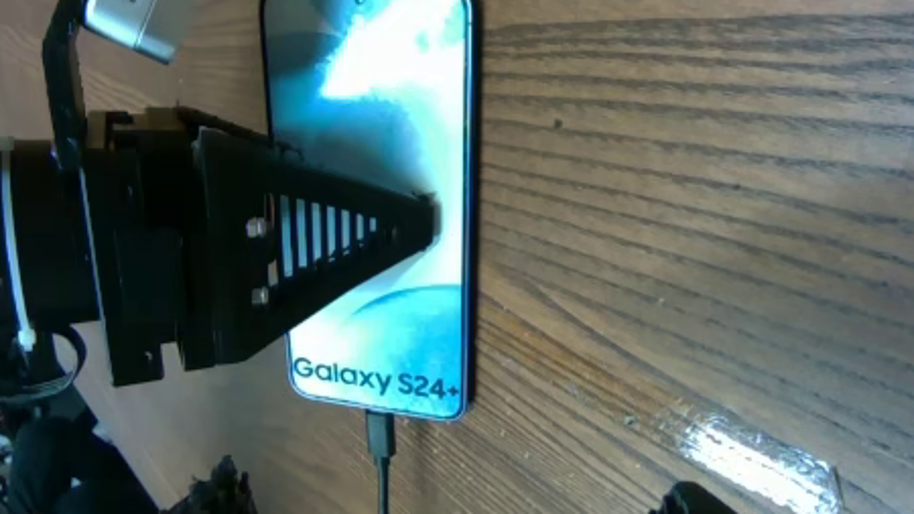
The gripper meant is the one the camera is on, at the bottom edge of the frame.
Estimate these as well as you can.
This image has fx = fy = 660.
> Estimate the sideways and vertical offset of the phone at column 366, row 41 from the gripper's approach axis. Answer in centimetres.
3.7 cm to the left, then 4.9 cm up.
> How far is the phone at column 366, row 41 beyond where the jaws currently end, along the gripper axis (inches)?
6.5 in.
